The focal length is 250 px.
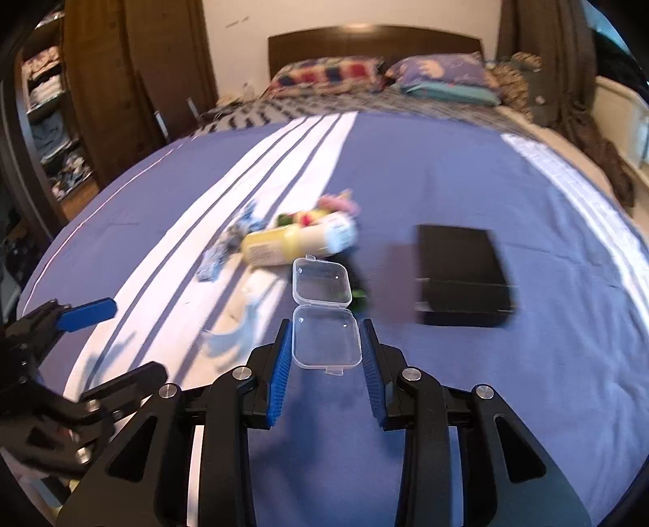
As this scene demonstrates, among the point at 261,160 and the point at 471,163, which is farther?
the point at 261,160

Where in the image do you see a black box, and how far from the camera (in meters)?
(463, 276), 0.152 meters

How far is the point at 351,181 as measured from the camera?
1.043ft

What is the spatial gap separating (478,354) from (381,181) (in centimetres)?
24.8

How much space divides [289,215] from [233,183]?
0.658 feet

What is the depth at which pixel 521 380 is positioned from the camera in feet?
0.364

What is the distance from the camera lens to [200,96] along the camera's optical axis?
1.444 m

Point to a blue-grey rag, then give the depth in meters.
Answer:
(227,247), 0.228 meters

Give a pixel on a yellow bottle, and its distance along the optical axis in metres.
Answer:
(298,243), 0.185 metres

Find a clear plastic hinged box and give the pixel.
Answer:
[324,314]

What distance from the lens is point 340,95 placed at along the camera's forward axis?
3.446 ft

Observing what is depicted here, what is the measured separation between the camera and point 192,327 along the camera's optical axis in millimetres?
174

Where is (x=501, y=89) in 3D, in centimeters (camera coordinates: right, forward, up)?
(100.5, 87.4, 100.9)

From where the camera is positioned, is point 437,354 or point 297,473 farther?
point 437,354

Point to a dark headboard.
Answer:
[373,41]

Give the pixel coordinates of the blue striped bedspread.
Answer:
(527, 378)

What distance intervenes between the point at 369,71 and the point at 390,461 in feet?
4.776

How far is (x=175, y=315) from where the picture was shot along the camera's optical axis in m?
0.185

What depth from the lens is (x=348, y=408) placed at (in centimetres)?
12.2

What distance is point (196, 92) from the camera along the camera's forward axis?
1.386m

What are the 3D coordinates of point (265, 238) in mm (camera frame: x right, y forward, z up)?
(-47, 197, 23)

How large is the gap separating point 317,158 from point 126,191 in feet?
1.632

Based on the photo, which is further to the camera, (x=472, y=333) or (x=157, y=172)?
(x=157, y=172)
